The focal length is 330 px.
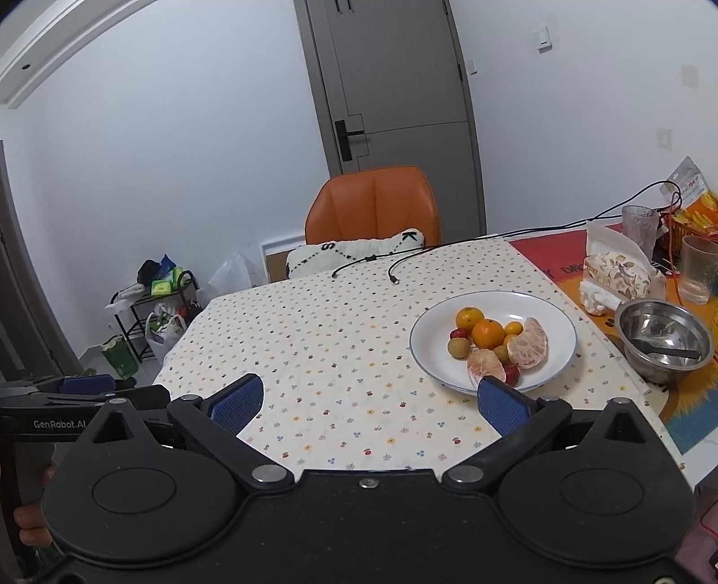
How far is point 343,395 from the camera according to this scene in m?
0.401

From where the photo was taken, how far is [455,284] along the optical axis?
59.6cm

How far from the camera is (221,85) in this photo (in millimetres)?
1516

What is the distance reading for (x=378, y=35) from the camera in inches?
58.36

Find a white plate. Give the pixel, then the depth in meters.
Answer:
[435, 328], 0.450 meters

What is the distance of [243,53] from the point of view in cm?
144.7

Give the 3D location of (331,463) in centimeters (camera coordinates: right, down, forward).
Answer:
(-3.9, 17.0, 31.0)

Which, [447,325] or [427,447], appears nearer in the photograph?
[427,447]

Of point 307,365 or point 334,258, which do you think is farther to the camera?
point 334,258

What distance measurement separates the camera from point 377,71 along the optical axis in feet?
5.197

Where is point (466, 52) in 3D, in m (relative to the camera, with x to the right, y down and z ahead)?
(0.558, -1.394, 1.485)

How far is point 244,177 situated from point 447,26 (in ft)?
5.014

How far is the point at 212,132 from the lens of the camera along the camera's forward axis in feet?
5.362

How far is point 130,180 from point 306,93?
1253 millimetres

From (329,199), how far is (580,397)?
3.447ft

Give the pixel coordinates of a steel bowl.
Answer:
(663,341)

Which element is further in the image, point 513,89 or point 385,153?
point 385,153

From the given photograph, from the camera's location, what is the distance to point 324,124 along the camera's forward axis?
5.563ft

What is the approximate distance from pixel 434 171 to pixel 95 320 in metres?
2.764
